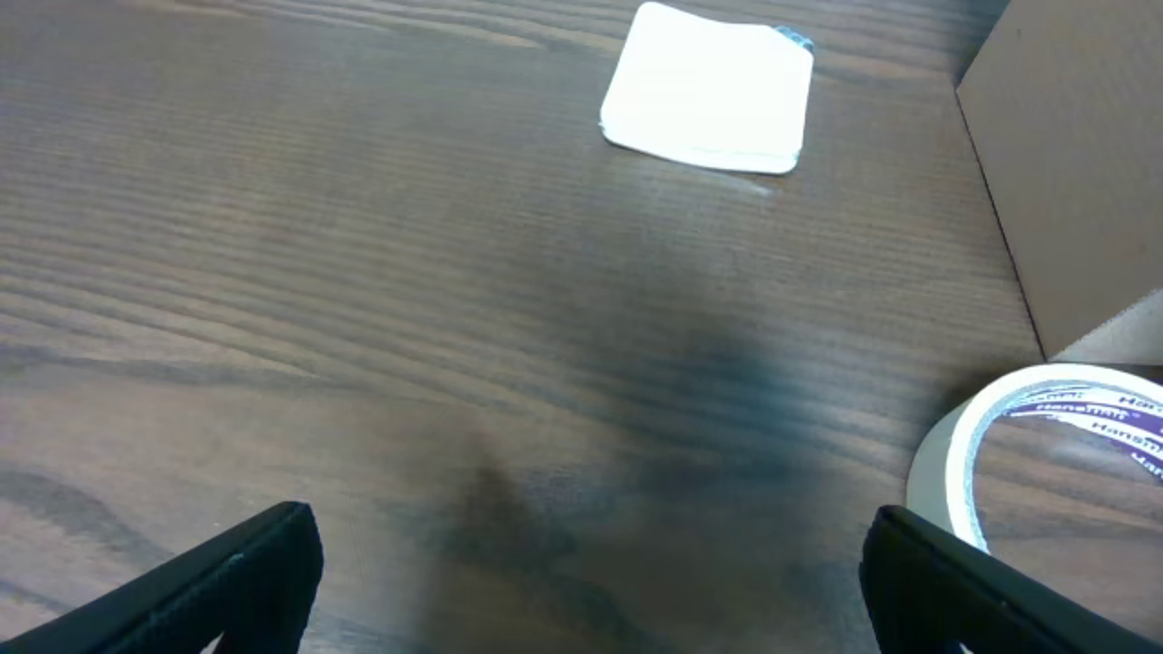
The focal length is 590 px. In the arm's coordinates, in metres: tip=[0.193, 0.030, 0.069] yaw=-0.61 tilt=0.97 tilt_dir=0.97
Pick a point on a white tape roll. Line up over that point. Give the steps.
White tape roll: pixel (1045, 453)
Spot straight below the gripper: (585, 591)
Error right in the picture ≈ 0.143 m
Error up in the picture ≈ 0.039 m
Picture right, in the arm's axes = (cos(yaw), sin(yaw)) = (cos(-0.61), sin(-0.61)) = (0.820, -0.573)
Picture up, in the arm's axes = (-sin(yaw), cos(yaw)) = (0.573, 0.820)
Move = error right × picture right + error up × picture up = 0.143 × (0.820, -0.573) + 0.039 × (0.573, 0.820) = (0.140, -0.050) m
Goal = tip + move = (0.193, 0.030) + (0.140, -0.050) = (0.333, -0.020) m
Distance to move = √(0.140² + (-0.050)²) = 0.149 m
Already lined up (within 0.02 m)? 0.149 ≥ 0.02, so no
